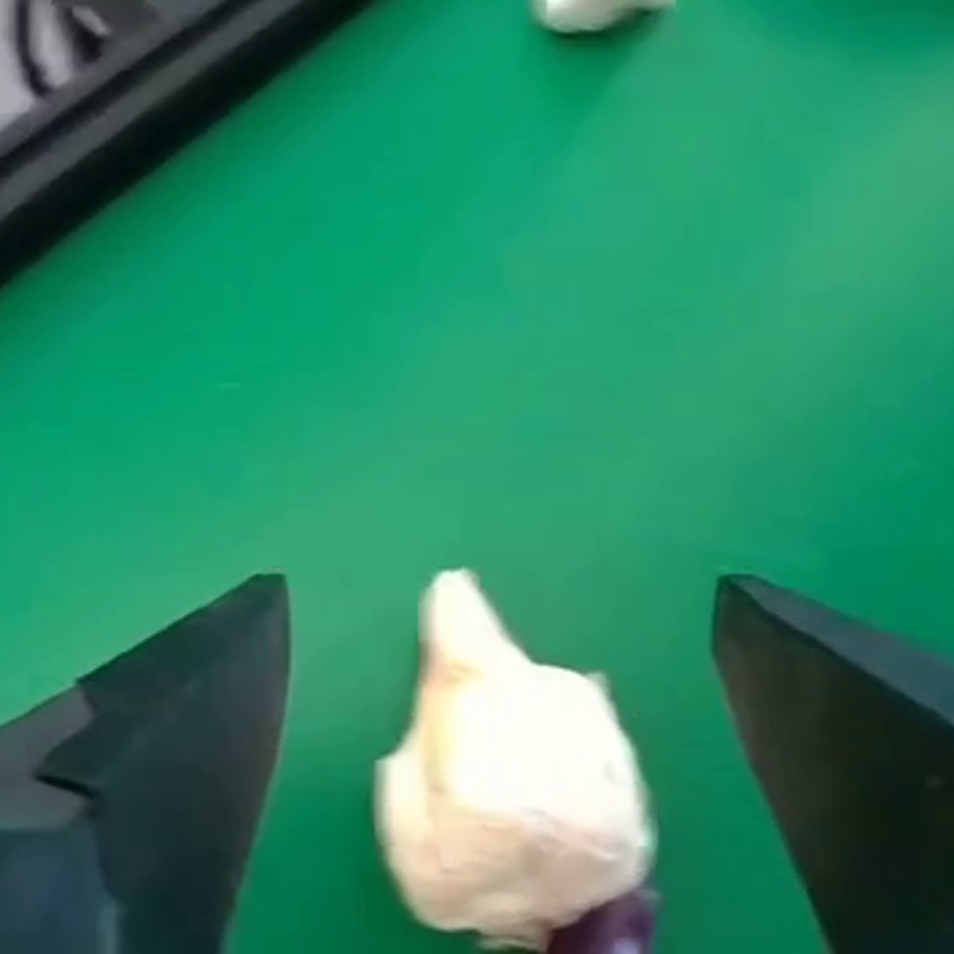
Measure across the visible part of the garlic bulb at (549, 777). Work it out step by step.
Real size ≈ 3.9 cm
Edges: (403, 737), (647, 804)
Size in pixels = √((647 - 403)² + (804 - 737)²) = 253 px
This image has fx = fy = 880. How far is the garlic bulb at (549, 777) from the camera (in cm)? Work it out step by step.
Distance = focal length × real size / size in pixels = 880 × 3.9 / 253 = 13.6 cm
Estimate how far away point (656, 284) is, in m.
0.212
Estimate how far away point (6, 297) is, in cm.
19.4
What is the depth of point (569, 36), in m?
0.240
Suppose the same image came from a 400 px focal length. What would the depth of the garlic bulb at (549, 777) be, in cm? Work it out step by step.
Distance = focal length × real size / size in pixels = 400 × 3.9 / 253 = 6.2 cm
